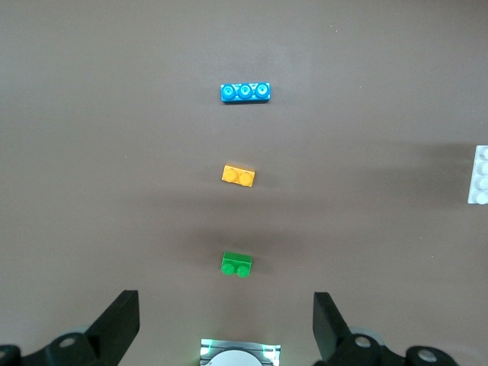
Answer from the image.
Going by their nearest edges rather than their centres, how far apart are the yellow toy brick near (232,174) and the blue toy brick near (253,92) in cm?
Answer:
12 centimetres
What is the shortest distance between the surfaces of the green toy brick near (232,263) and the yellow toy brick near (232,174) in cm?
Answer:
16 centimetres
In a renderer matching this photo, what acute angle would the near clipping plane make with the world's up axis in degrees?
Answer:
78°
